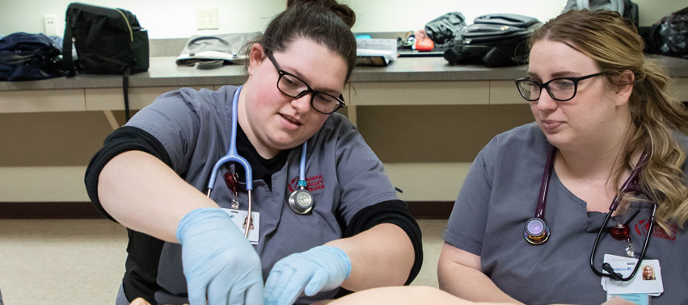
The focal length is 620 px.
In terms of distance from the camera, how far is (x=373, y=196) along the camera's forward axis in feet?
3.99

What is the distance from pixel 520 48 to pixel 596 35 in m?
1.58

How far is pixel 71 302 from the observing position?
2374mm

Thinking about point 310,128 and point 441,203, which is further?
point 441,203

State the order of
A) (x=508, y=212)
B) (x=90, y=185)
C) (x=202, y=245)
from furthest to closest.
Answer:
(x=508, y=212) > (x=90, y=185) > (x=202, y=245)

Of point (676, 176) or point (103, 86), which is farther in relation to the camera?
point (103, 86)

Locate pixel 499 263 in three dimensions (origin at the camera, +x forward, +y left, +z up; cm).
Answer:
(128, -32, -23)

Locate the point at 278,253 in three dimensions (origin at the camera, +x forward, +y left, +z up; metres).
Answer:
(1.21, 0.13, -0.20)

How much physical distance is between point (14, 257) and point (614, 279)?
264cm

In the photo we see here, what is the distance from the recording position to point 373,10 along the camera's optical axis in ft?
11.7

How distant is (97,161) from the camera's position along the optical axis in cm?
105

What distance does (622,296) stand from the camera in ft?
3.83

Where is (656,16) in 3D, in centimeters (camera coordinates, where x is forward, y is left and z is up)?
(347, -172, 75)

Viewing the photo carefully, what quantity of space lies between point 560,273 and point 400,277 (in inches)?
13.0

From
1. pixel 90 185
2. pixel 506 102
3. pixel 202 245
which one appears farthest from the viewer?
pixel 506 102

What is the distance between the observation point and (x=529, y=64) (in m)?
1.22

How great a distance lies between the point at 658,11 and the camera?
11.4 ft

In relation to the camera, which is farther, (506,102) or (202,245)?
(506,102)

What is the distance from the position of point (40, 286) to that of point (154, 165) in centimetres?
184

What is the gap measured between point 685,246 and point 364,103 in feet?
5.47

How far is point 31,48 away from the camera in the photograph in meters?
2.72

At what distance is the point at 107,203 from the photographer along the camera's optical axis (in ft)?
3.43

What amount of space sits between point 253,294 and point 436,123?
8.32 feet
